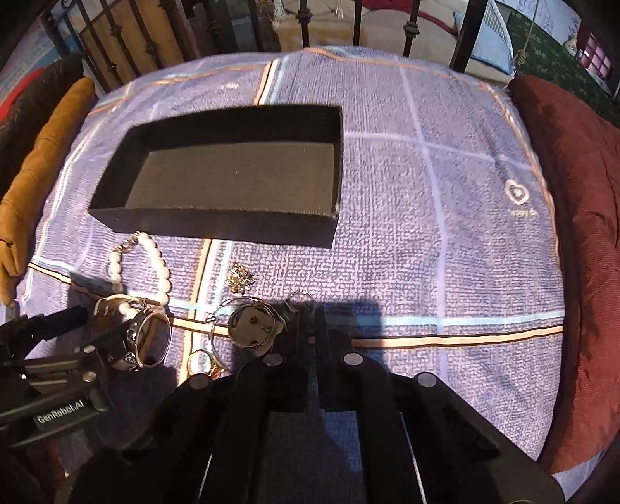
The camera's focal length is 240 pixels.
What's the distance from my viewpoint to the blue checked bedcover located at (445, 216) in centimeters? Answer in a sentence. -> Measured from the camera, the blue checked bedcover located at (445, 216) is 15.0 centimetres away.
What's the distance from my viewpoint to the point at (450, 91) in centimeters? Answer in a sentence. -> Measured from the camera, the point at (450, 91) is 20.3 centimetres away.
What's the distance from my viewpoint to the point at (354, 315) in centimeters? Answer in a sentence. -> Measured from the camera, the point at (354, 315) is 13.1 centimetres away.
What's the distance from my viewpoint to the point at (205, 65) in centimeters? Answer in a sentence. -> Measured from the camera, the point at (205, 65) is 26.2 centimetres away.
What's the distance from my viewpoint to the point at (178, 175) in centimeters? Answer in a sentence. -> Measured from the camera, the point at (178, 175) is 18.1 centimetres away.
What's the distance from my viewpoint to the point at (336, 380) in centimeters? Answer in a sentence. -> Measured from the camera, the point at (336, 380) is 6.9 centimetres away.
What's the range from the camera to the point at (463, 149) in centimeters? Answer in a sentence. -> From the lens, the point at (463, 149) is about 17.3 centimetres away.
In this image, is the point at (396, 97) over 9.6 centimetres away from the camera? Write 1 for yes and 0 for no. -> 1
